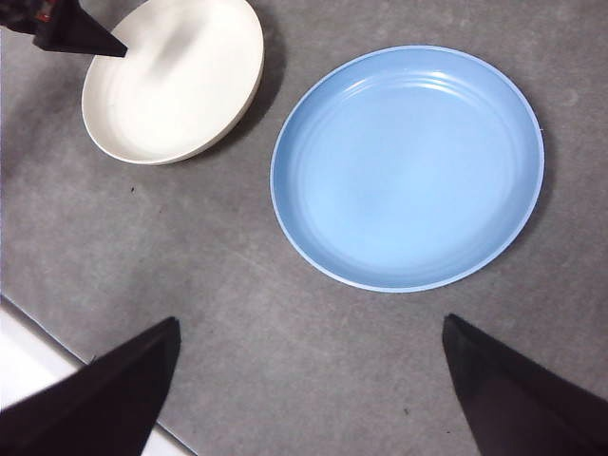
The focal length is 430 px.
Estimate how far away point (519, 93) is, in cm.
30.5
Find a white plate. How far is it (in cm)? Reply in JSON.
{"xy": [161, 104], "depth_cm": 42.8}
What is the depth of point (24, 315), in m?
0.413
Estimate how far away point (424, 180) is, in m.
0.332
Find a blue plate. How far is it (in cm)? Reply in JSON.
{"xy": [406, 170], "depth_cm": 33.9}
